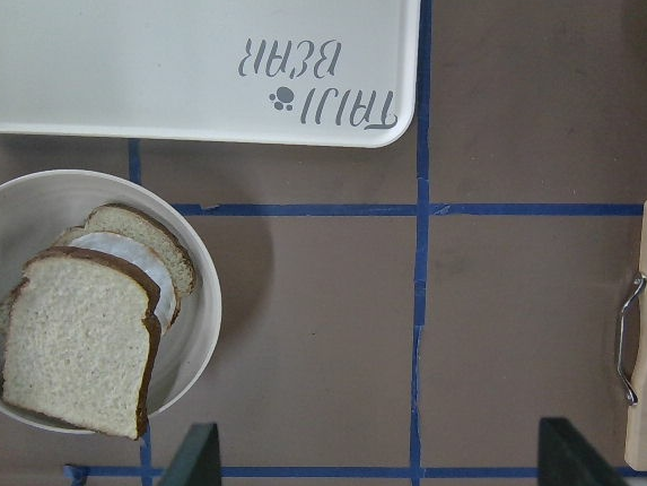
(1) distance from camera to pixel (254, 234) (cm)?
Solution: The camera is 45.2 cm from pixel (254, 234).
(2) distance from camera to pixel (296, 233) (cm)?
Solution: The camera is 45.1 cm from pixel (296, 233).
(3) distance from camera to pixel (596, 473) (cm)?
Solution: The camera is 11.3 cm from pixel (596, 473).
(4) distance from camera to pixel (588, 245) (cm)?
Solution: The camera is 44.4 cm from pixel (588, 245).
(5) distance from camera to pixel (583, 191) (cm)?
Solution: The camera is 43.9 cm from pixel (583, 191).
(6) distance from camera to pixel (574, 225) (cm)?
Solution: The camera is 44.2 cm from pixel (574, 225).
